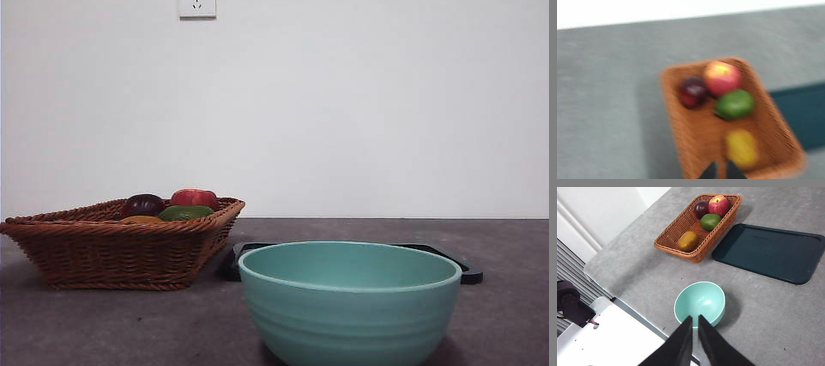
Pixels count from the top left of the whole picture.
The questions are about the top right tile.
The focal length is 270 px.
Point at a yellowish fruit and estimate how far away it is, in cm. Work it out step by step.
Location: (742, 147)
Opposite edges: (737, 130), (745, 169)
Size in the image = √((745 - 737)² + (169 - 130)²) = 40 px
Physical size ≈ 6.7 cm
Distance = focal length · physical size / size in the image = 270 · 6.7 / 40 = 45.2 cm
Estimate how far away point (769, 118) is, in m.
0.505
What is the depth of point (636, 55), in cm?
69.0
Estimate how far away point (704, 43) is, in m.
0.746
